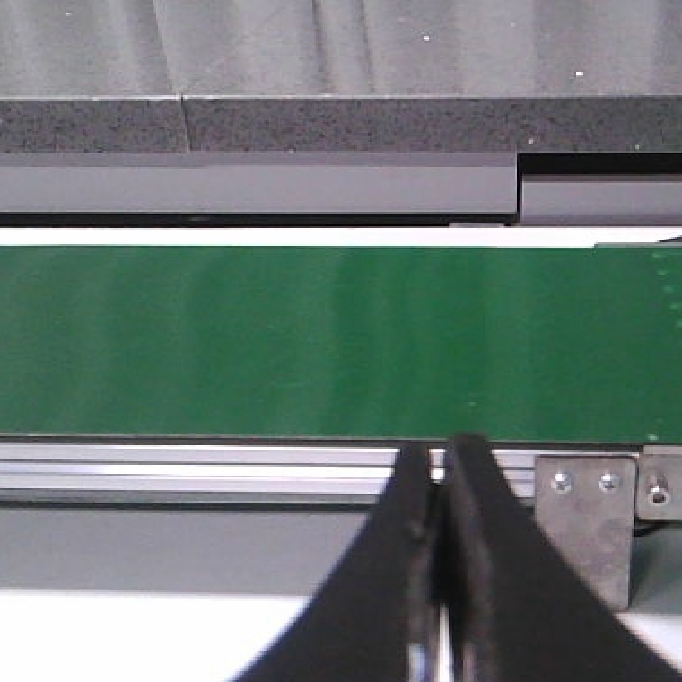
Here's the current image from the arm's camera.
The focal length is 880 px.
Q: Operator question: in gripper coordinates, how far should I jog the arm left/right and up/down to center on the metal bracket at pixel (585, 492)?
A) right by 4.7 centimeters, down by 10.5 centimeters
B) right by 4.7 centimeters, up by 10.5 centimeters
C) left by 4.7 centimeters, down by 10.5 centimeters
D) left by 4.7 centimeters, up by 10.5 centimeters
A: A
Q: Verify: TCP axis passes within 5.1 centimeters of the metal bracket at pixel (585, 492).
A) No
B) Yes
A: A
